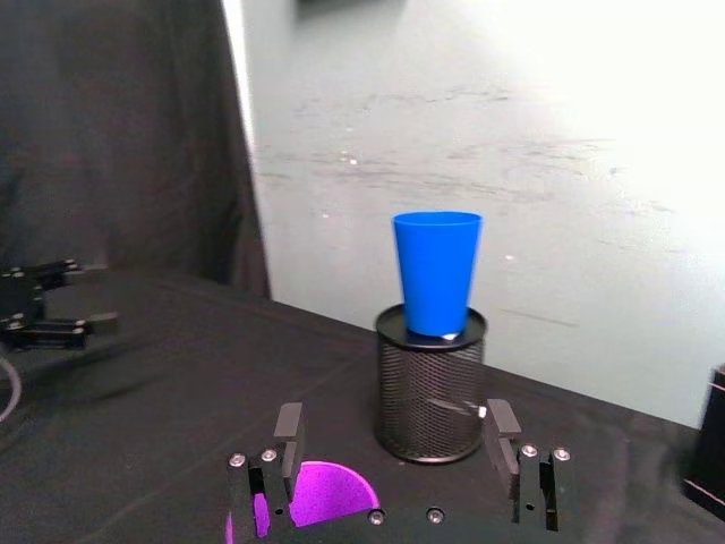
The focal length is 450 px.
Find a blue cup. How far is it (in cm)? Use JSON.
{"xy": [436, 243], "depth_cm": 29.1}
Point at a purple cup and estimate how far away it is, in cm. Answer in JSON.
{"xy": [331, 492], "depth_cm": 21.6}
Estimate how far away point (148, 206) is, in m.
0.875
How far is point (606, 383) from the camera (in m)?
0.656
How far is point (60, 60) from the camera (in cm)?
72.4
